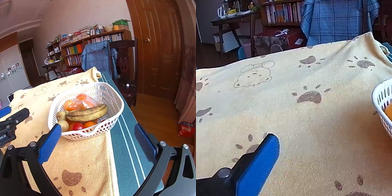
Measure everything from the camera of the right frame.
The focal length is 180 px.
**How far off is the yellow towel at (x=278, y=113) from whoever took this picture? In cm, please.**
I'd say 31.9 centimetres.

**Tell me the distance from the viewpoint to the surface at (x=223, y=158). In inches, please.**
10.4 inches, roughly.

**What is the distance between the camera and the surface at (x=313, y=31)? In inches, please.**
The camera is 55.3 inches from the surface at (x=313, y=31).

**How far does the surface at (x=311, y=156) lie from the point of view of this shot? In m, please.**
The camera is 0.241 metres from the surface at (x=311, y=156).

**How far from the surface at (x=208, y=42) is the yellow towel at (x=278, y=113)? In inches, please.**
195.3 inches or so.

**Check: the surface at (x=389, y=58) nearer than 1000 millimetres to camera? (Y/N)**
Y

